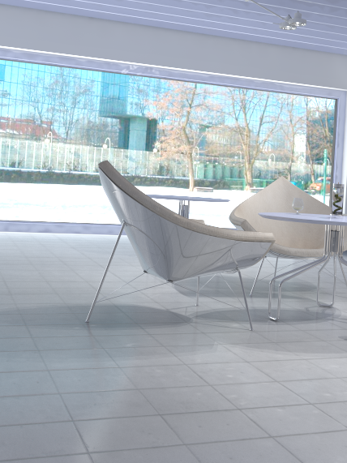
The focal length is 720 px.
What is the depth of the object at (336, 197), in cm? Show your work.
Edges: (338, 183), (337, 215)
Physical span: about 17.6 cm
Apparent span = sqrt((338 - 337)^2 + (215 - 183)^2) = 32 px
Depth = focal length * physical span / apparent span = 720 * 17.6 / 32 = 396.0 cm
